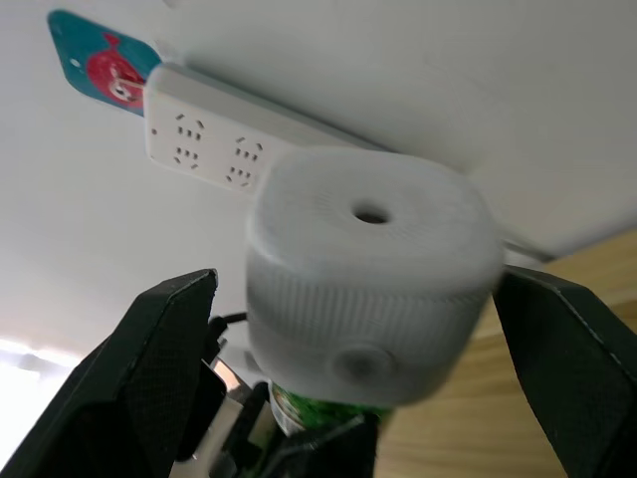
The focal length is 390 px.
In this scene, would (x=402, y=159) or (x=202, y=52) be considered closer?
(x=402, y=159)

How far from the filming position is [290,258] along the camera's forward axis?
0.080 meters

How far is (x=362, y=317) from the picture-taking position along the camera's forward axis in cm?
7.8

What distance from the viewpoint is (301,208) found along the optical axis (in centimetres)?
8.9

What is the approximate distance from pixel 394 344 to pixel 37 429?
6.2 centimetres

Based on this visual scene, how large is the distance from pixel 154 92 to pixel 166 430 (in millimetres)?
228

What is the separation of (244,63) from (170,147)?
8.0 centimetres

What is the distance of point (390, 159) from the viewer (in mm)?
109

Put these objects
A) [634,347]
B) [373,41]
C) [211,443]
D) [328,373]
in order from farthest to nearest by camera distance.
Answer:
[373,41] > [211,443] > [328,373] > [634,347]

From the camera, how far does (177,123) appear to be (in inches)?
10.16

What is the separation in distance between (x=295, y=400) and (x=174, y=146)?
22.4 cm

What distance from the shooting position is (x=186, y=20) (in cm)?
23.1

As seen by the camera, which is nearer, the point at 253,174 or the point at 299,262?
the point at 299,262

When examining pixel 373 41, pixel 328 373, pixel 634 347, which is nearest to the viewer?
pixel 634 347

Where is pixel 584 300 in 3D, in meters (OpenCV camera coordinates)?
(0.051, 0.012, 0.074)

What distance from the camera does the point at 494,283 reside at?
78mm

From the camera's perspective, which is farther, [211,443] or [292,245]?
[211,443]

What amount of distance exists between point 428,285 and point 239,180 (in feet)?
0.781

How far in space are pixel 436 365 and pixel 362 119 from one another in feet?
0.709

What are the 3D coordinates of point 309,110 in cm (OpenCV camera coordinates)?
(-0.8, -8.9, 27.0)

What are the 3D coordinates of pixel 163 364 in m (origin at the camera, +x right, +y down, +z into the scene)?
(-0.028, 0.023, 0.068)

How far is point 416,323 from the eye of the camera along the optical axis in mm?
78

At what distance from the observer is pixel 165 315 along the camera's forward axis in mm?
71
